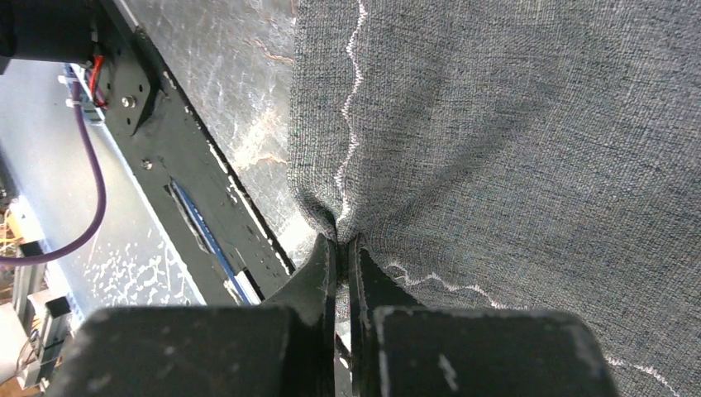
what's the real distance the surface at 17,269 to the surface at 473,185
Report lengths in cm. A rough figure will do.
roughly 82cm
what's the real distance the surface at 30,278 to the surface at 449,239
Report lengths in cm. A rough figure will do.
roughly 79cm
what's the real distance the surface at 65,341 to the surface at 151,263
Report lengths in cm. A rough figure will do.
roughly 47cm
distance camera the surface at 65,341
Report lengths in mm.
roughly 650mm
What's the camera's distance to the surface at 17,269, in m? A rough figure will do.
roughly 0.63m
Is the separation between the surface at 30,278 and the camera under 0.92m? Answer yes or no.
yes
